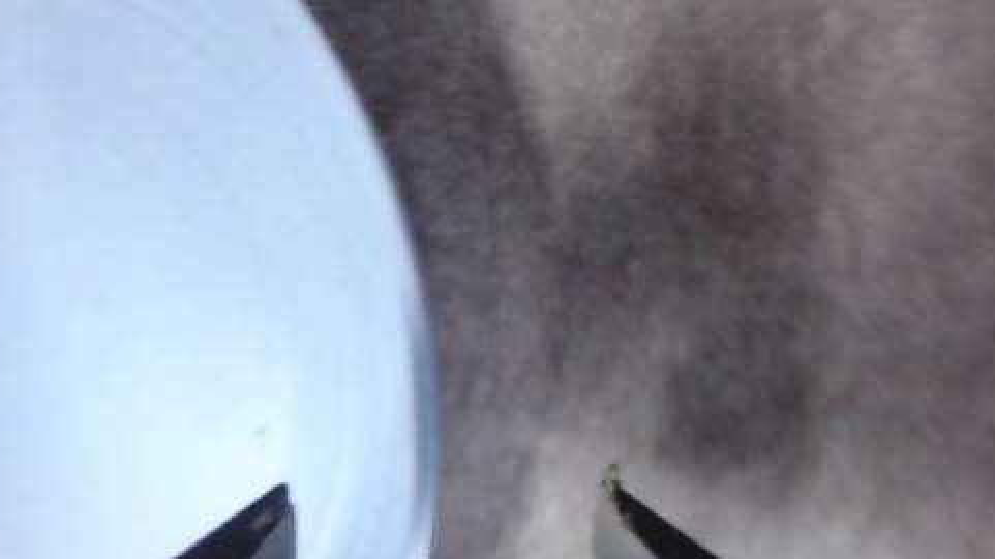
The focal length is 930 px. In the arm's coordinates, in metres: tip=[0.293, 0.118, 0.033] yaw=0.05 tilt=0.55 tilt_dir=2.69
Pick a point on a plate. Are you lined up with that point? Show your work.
Plate: pixel (96, 288)
Where the gripper would land: (522, 464)
Error right in the image ≈ -0.083 m
Error up in the image ≈ 0.027 m
Image right, in the arm's axes = (cos(yaw), sin(yaw)) = (cos(0.05), sin(0.05)) = (0.999, 0.050)
Image up, in the arm's axes = (-sin(yaw), cos(yaw)) = (-0.050, 0.999)
Move = error right · image right + error up · image up = -0.083 · (0.999, 0.050) + 0.027 · (-0.050, 0.999) = (-0.084, 0.023) m
Goal = tip + move = (0.293, 0.118) + (-0.084, 0.023) = (0.209, 0.141) m
Distance to move = √((-0.084)² + 0.023²) = 0.087 m
Lined up (within 0.02 m)? 0.087 ≥ 0.02, so no
